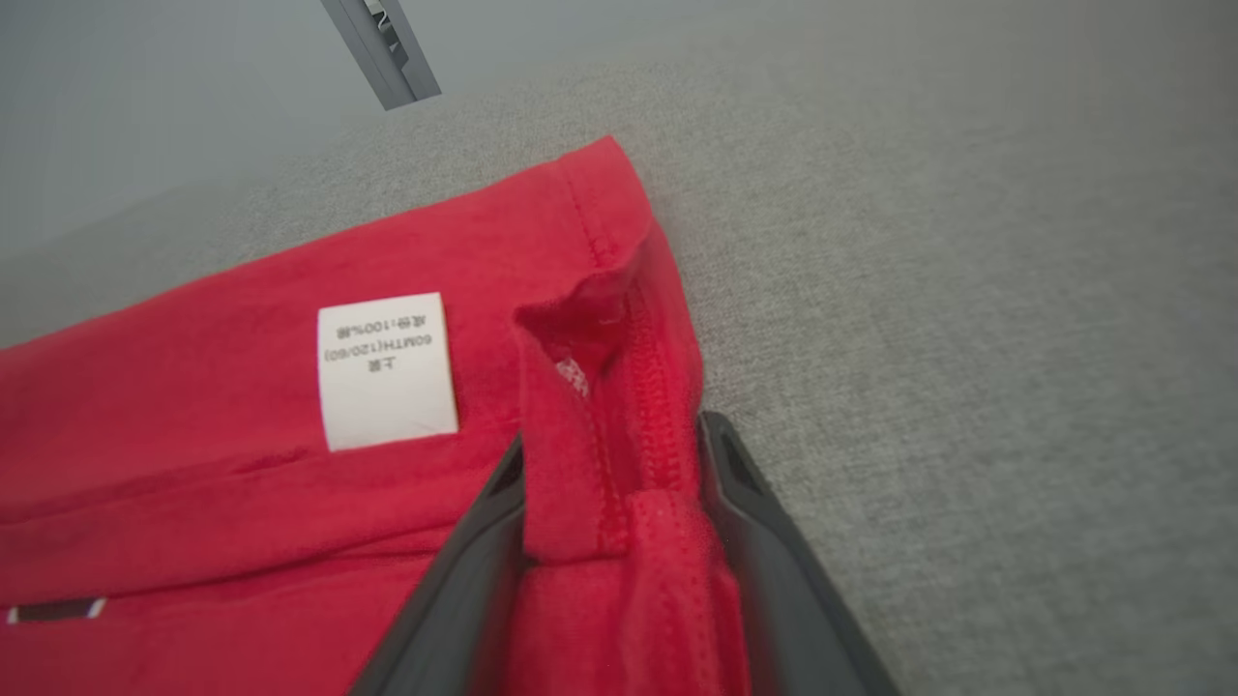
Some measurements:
The white label near [384, 363] measures 2.9 cm across.
The white label near [384, 363] has a depth from the camera of 10.5 cm.
